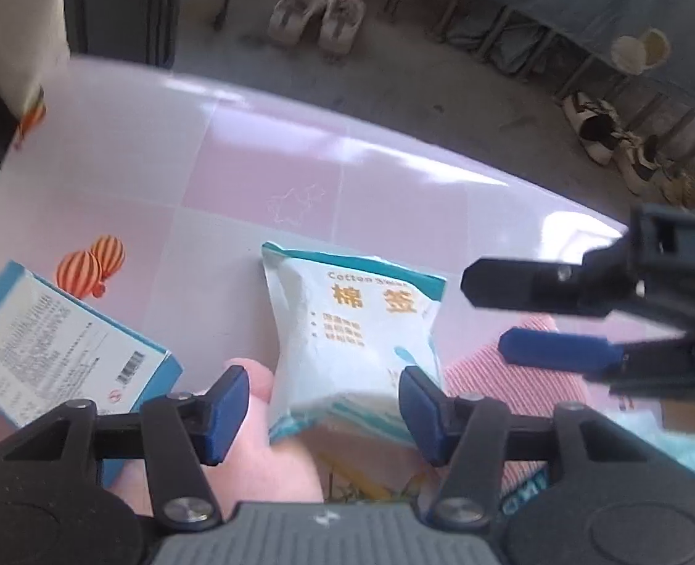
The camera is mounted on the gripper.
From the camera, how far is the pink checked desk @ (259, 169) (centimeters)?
About 25.3 cm
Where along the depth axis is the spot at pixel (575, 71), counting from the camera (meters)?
About 1.186 m
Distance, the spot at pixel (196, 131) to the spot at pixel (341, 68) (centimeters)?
About 87.3 cm
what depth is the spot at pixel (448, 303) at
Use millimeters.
About 252 mm
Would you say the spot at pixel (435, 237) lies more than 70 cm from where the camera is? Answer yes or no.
No
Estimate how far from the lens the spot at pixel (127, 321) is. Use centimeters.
About 19.5 cm
